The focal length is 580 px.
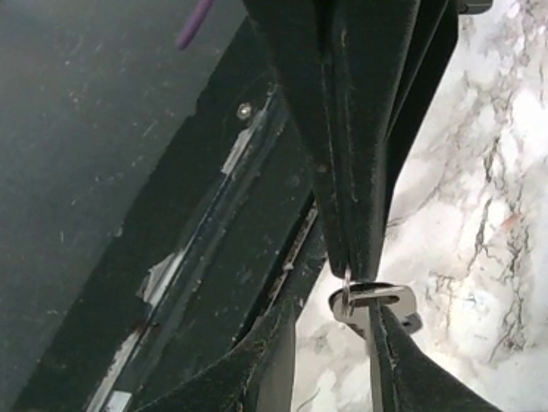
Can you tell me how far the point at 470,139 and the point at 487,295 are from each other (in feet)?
0.321

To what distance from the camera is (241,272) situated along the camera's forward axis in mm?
351

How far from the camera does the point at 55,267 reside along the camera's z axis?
41.5 cm

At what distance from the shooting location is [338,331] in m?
0.303

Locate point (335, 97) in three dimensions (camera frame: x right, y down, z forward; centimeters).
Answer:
(1.4, -2.4, 12.8)

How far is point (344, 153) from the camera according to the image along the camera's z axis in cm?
13.3

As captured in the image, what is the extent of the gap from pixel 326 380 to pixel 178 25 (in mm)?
330

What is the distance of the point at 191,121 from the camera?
430 mm

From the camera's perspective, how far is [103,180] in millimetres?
439

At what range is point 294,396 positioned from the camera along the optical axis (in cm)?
29.6

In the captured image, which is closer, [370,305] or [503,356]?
[370,305]

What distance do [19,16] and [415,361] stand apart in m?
0.616

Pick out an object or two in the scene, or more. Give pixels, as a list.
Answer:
- silver key [375,299]

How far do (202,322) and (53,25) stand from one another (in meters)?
0.367

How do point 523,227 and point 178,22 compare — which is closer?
point 523,227

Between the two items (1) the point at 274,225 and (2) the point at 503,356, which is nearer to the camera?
(2) the point at 503,356

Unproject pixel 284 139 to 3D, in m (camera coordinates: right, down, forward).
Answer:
(0.008, -0.044, 0.390)

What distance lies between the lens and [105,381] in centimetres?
34.8
